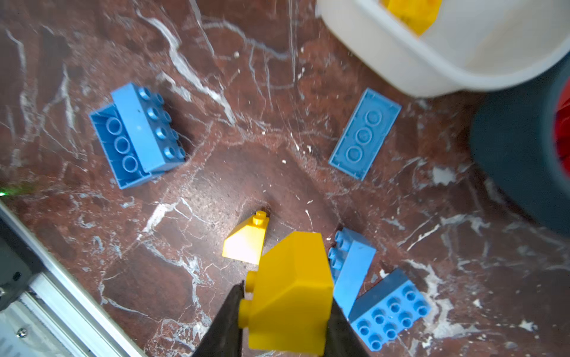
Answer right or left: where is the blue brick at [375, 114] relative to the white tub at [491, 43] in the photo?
left
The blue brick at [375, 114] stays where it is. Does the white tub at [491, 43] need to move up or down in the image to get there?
down
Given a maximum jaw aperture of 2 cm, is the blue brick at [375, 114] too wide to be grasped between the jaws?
yes
